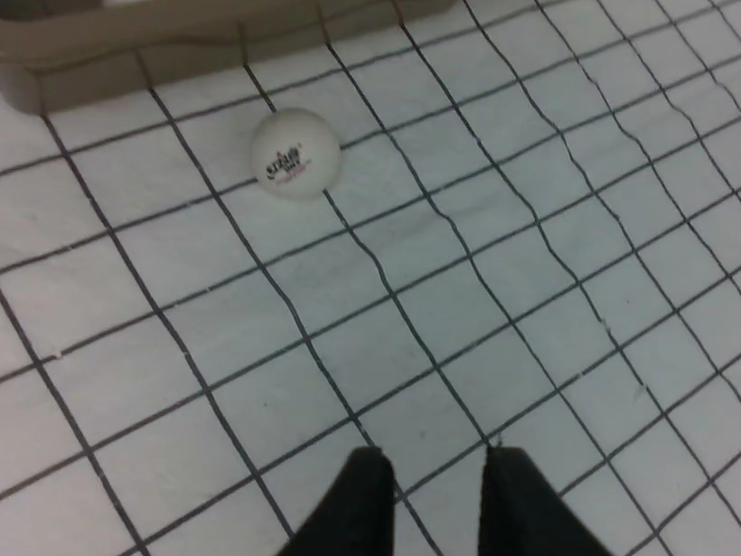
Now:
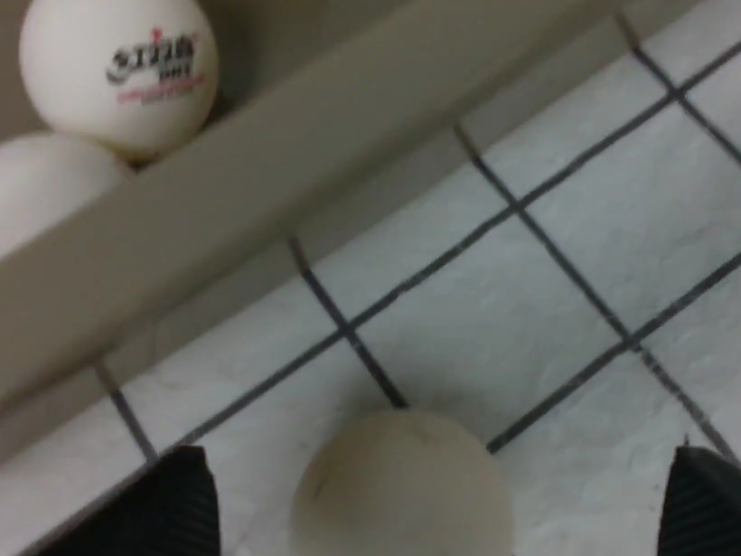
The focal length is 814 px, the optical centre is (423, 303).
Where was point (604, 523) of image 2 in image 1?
[365, 185]
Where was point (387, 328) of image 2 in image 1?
[281, 94]
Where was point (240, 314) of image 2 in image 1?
[214, 73]
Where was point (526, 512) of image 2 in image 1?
[335, 175]
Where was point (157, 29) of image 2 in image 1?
out of view
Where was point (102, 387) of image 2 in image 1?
[157, 81]
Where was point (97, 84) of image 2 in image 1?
out of view
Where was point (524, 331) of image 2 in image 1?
[340, 110]
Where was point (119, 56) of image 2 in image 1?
out of view
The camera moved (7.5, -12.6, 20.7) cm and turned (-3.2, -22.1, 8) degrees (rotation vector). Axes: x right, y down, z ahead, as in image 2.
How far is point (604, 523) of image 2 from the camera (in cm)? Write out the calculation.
Match in image 1: (365, 185)
Lens distortion: small
With the camera's turn undone = (365, 185) rotated by (3.2, 22.1, -8) degrees = (667, 118)
Shift in y = 118 - 523 = -405 px
Pixels from centre = 118 - 303 = -185 px
Depth = (focal length * move down - pixels from centre * move ahead) / shift = (814 * (-12.6) - (-185) * 20.7) / (-405) = (-10256.4 - (-3829.5)) / (-405) = -6426.9 / (-405) = 15.9 cm
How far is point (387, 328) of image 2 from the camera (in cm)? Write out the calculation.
Match in image 1: (281, 94)
Lens distortion: small
With the camera's turn undone = (281, 94) rotated by (3.2, 22.1, -8) degrees = (566, 44)
Shift in y = 44 - 328 = -284 px
Pixels from centre = 44 - 303 = -259 px
Depth = (focal length * move down - pixels from centre * move ahead) / shift = (814 * (-12.6) - (-259) * 20.7) / (-284) = (-10256.4 - (-5361.3)) / (-284) = -4895.1 / (-284) = 17.2 cm
